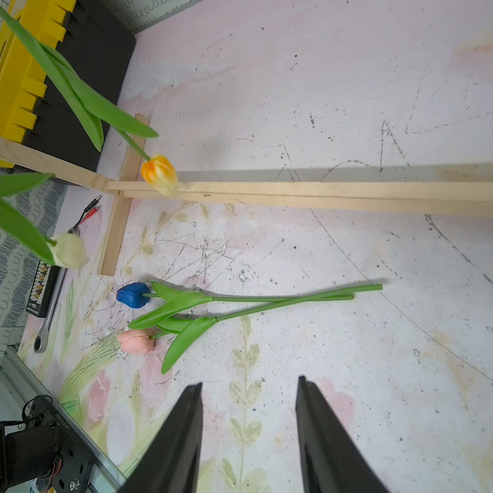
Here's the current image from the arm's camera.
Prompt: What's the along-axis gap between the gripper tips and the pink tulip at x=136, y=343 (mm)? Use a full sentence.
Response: To be level with the pink tulip at x=136, y=343, the gripper must still advance 198 mm.

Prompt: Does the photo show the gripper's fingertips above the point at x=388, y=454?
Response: Yep.

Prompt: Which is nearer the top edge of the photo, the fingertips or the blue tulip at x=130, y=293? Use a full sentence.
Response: The blue tulip at x=130, y=293 is closer to the top edge than the fingertips.

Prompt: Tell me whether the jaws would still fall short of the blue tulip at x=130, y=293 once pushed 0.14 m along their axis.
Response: yep

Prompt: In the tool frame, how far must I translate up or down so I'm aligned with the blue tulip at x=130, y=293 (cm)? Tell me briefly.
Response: It's 14.1 cm down in the gripper's frame.

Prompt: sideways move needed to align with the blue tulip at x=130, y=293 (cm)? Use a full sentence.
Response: The side-to-side move that centers the gripper on the blue tulip at x=130, y=293 is 16.0 cm left.

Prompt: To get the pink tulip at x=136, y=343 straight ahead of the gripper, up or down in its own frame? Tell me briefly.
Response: Move the gripper down.

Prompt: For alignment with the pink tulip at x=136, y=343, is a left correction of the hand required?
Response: yep

